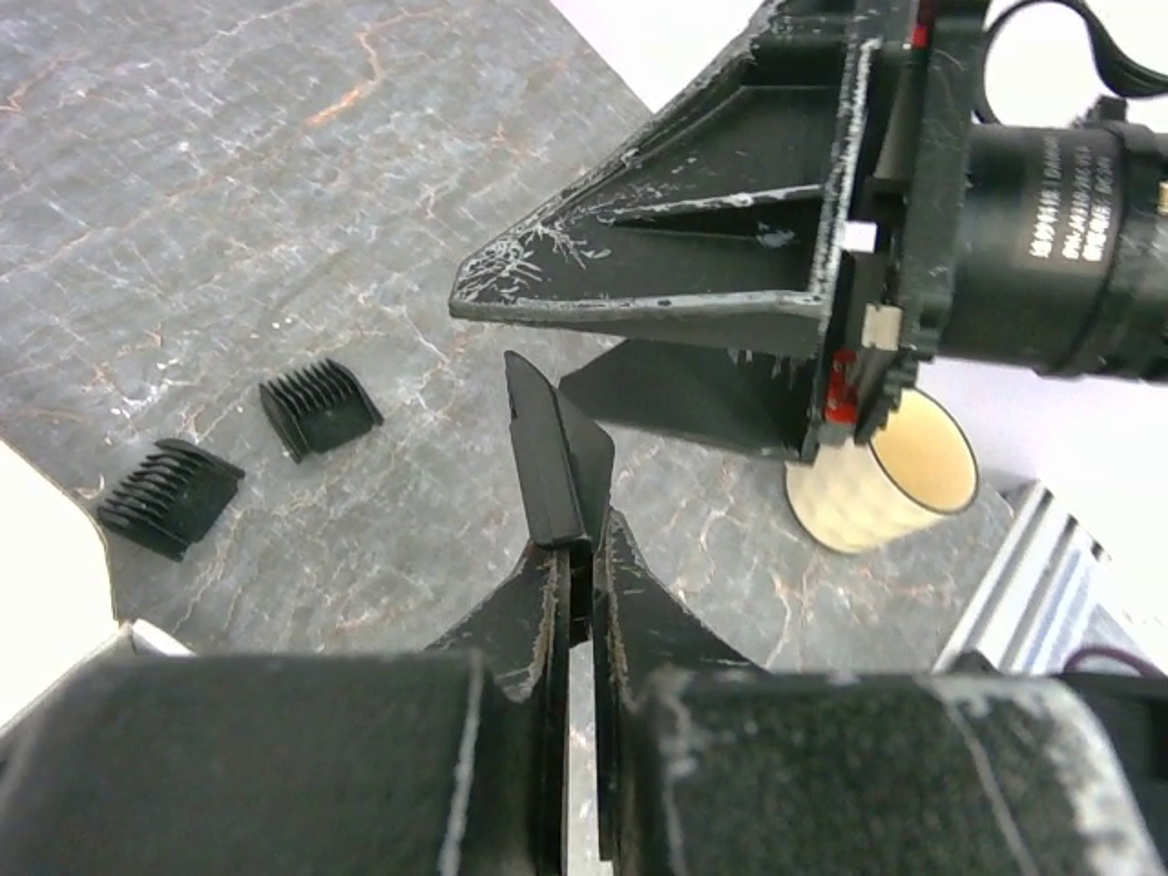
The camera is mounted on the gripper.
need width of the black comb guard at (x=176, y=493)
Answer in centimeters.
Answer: Just about 4.2 cm.
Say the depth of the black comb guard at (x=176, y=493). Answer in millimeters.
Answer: Roughly 322 mm from the viewpoint.
